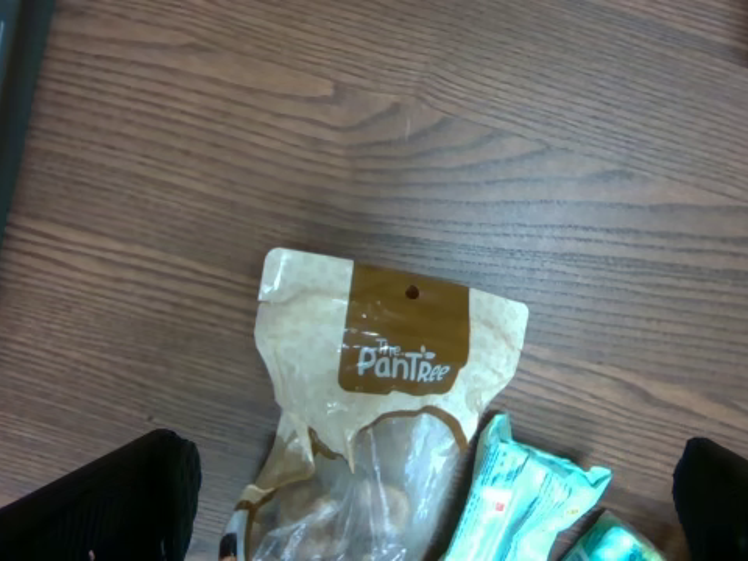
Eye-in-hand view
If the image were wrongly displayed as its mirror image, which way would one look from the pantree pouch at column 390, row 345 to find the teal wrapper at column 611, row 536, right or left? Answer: left
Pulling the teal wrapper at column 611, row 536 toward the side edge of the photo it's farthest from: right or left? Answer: left
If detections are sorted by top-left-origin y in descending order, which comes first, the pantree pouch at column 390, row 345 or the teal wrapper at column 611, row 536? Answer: the teal wrapper
